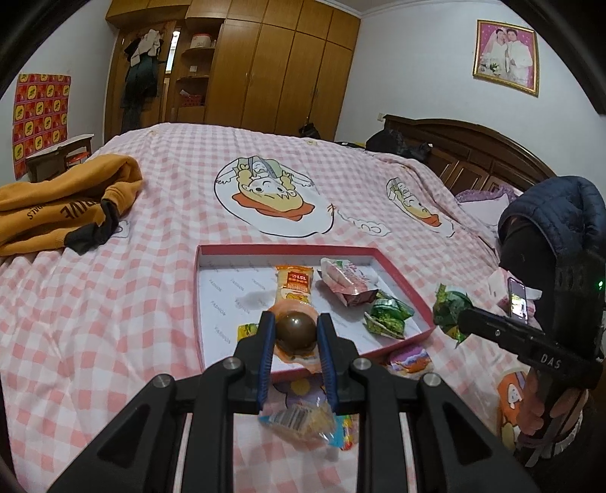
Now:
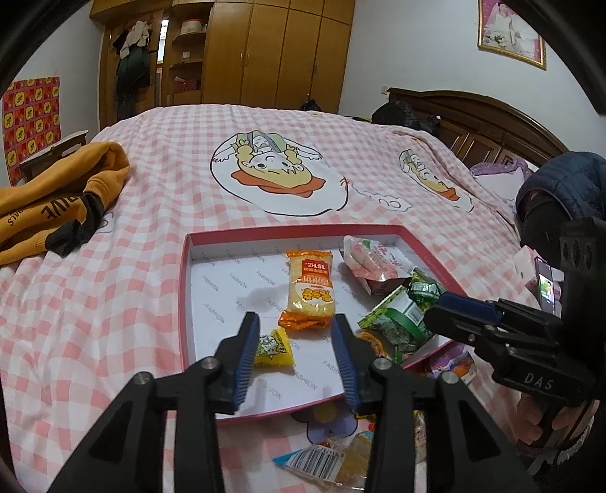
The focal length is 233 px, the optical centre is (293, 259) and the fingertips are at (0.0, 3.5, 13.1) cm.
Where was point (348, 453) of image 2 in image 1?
[315, 410]
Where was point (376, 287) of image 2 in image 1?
[351, 299]
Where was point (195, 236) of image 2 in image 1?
[204, 247]
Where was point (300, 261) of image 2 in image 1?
[286, 273]
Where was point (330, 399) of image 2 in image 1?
[304, 376]
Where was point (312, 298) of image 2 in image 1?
[293, 300]
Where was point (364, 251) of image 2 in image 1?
[339, 270]
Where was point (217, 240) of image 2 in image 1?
[221, 252]
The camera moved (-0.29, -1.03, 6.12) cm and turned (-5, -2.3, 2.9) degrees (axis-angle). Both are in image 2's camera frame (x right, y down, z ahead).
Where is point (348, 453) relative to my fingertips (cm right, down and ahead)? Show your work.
In image 1: (315, 410)
Lens distortion: too large to triangulate
Depth ≈ 9.4 cm
Right of the camera ≈ 3.1 cm
Down from the camera ≈ 10.8 cm
Offset = (right, down, depth) − fingertips = (3.1, 10.8, 9.4) − (0.0, 3.5, 13.1) = (3.1, 7.3, -3.7) cm
Would the fingertips close on that exact spot? no
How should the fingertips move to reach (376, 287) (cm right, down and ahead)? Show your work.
In image 1: (351, 299)
Lens distortion: too large to triangulate
Depth ≈ 20.4 cm
Right of the camera ≈ 7.7 cm
Down from the camera ≈ 2.6 cm
Offset = (right, down, depth) − fingertips = (7.7, 2.6, 20.4) − (0.0, 3.5, 13.1) = (7.7, -0.9, 7.3) cm
Would the fingertips close on that exact spot? no
